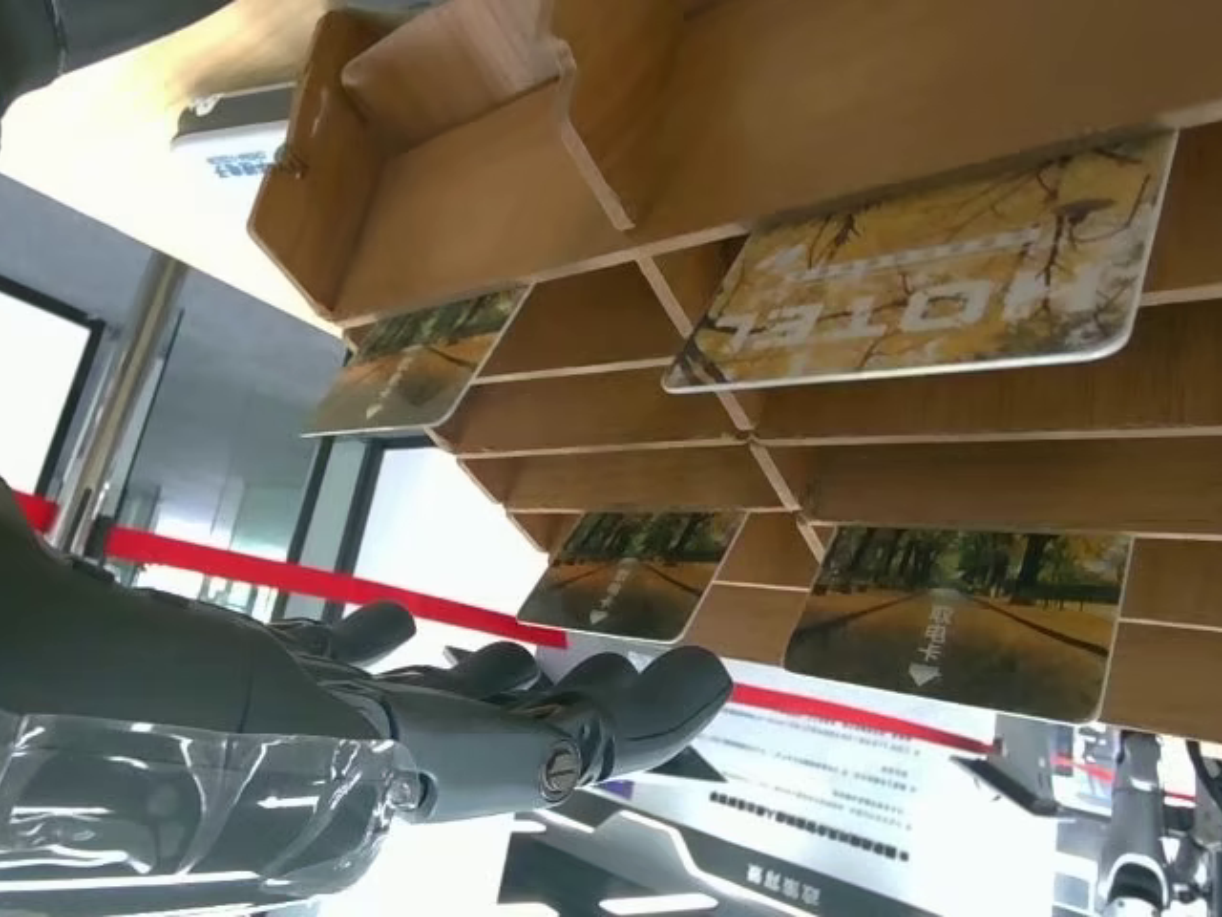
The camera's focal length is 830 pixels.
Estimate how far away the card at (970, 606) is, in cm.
14.7
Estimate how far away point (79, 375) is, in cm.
286.9
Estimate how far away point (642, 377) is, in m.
0.200
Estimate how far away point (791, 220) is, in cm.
12.8
